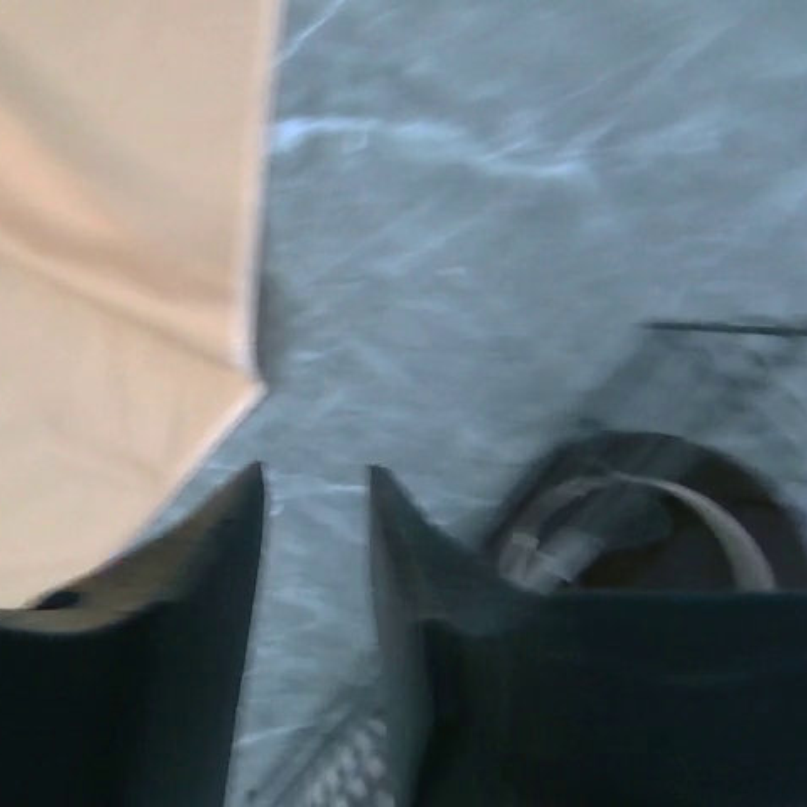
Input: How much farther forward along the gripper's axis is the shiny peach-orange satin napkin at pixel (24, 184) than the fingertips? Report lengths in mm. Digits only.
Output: 174
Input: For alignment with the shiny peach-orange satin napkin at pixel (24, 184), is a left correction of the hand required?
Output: yes
